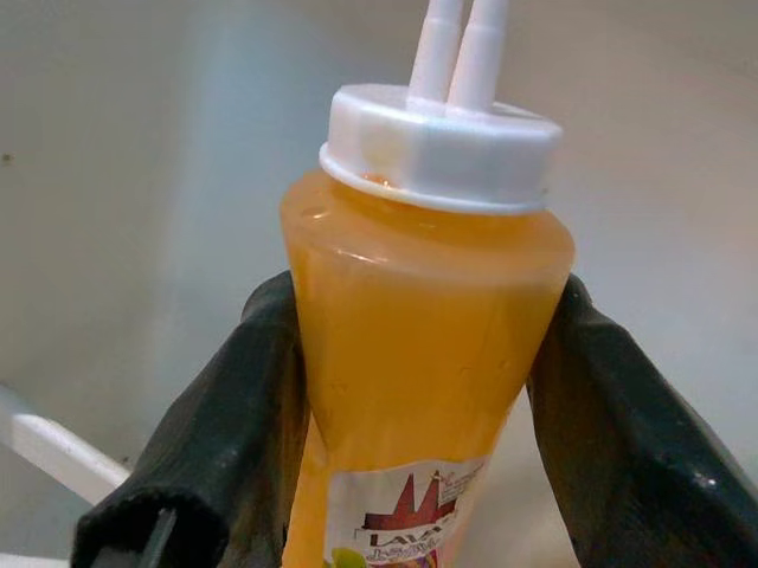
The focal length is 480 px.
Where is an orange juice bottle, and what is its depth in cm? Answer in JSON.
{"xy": [430, 257], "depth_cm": 6.1}
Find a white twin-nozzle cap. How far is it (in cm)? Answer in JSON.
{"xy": [432, 142], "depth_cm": 5.9}
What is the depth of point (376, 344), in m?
0.07
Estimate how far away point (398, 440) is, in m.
0.08
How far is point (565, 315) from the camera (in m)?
0.07
